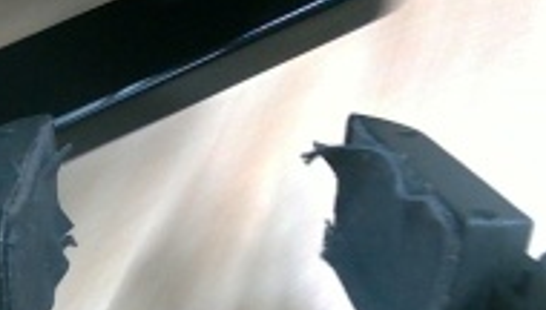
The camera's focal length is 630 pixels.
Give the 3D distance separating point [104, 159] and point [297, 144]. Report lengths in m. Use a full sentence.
As the crow flies, point [104, 159] to point [297, 144] is 0.043 metres.

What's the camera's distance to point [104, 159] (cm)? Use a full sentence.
Point [104, 159] appears at a camera distance of 13.6 centimetres.

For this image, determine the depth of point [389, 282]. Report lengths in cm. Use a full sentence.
The camera is separated from point [389, 282] by 8.8 centimetres.

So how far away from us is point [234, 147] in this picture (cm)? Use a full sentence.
Point [234, 147] has a depth from the camera of 14.1 centimetres.

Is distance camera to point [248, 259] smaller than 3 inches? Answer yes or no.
no

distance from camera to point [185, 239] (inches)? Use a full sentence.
From the viewpoint of this photo, point [185, 239] is 5.0 inches away.

